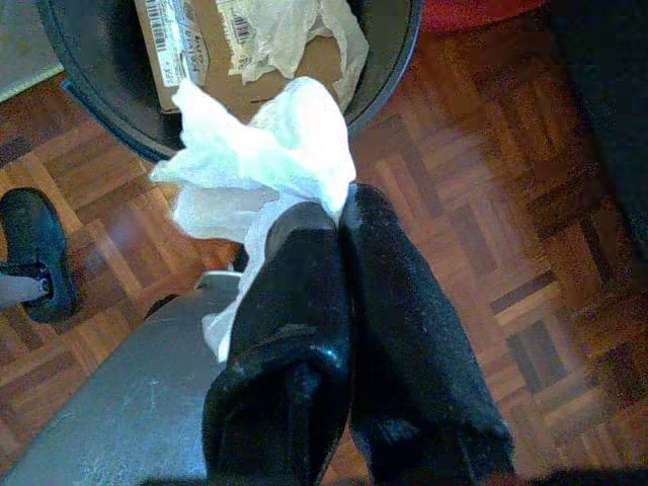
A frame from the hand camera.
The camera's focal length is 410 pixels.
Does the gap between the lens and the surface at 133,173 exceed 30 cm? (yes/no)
yes
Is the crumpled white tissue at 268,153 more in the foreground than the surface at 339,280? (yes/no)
no
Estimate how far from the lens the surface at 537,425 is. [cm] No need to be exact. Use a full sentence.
The surface at 537,425 lies at roughly 77 cm from the camera.
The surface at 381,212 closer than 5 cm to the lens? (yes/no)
no
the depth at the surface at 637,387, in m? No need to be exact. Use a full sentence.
The surface at 637,387 lies at roughly 0.78 m from the camera.
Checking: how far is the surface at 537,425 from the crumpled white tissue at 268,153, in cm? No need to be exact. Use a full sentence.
The Euclidean distance from the surface at 537,425 to the crumpled white tissue at 268,153 measures 88 cm.
